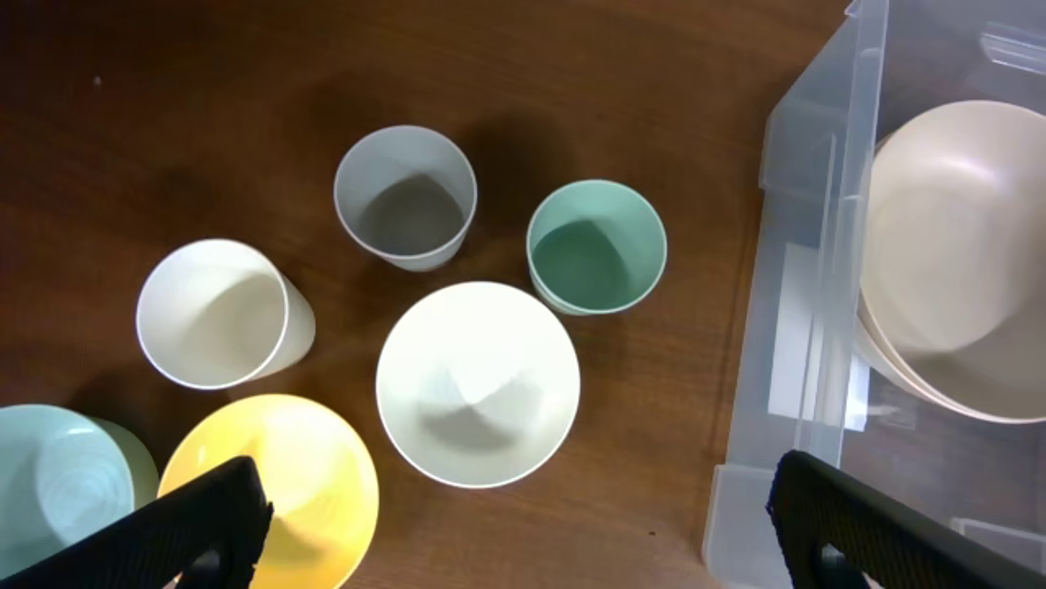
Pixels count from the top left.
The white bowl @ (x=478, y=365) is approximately 120 mm in width.
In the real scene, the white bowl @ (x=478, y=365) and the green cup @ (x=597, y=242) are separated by 118 mm, point to point.
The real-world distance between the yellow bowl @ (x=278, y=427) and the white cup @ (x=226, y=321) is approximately 77 mm.
